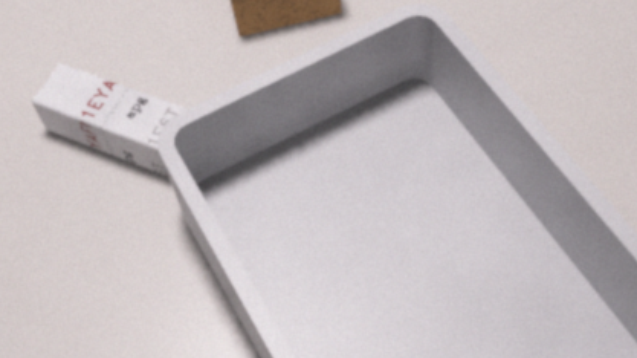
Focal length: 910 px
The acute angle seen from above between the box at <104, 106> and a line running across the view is 25°.
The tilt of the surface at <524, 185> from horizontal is 90°.
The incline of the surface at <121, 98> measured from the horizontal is 0°.
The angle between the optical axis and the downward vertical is 32°.
